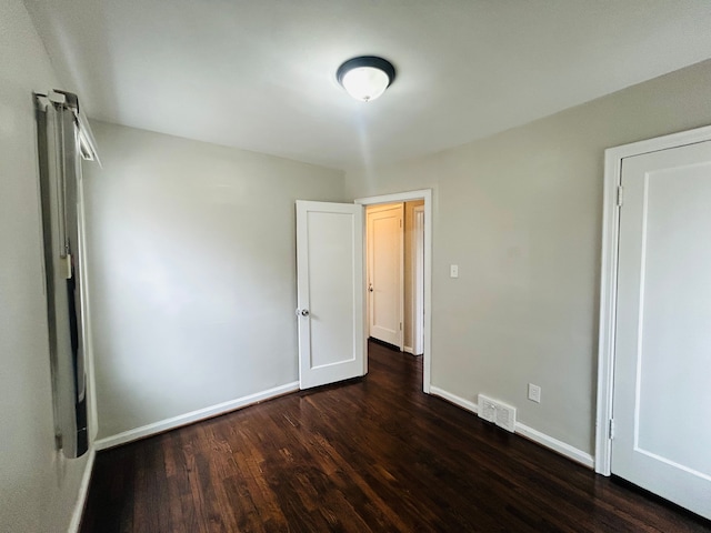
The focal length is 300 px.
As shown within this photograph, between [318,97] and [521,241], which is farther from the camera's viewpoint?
[521,241]

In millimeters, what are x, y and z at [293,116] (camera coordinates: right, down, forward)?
(-433, -1058, 2129)

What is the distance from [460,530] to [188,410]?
88.4 inches

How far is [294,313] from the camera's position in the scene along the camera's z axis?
3.23 m

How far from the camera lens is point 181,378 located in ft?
8.45

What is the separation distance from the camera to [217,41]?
137 centimetres

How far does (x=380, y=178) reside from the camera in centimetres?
334

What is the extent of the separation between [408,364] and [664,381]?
2529 mm

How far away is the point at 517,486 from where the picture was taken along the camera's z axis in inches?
73.6

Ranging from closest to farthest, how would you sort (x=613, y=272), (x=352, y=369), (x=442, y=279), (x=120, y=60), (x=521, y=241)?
(x=120, y=60)
(x=613, y=272)
(x=521, y=241)
(x=442, y=279)
(x=352, y=369)

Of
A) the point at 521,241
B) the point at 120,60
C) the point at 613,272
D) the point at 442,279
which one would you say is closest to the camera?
the point at 120,60

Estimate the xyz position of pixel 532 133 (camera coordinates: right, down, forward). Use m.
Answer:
(1.31, -0.98, 2.24)

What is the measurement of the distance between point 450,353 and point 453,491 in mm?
1227

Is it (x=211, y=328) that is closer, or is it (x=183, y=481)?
(x=183, y=481)

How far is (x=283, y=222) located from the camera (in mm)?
3109

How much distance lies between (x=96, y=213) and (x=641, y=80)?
3.56 metres

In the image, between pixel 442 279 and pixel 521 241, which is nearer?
pixel 521 241

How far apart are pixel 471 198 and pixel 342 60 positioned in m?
1.64

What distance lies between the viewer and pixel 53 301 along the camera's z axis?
1.26 meters

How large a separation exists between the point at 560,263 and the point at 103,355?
336 centimetres

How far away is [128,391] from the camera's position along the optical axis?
233 cm

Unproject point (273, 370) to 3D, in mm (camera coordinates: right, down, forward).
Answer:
(-832, 1058, 3086)

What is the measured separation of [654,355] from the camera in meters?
1.75
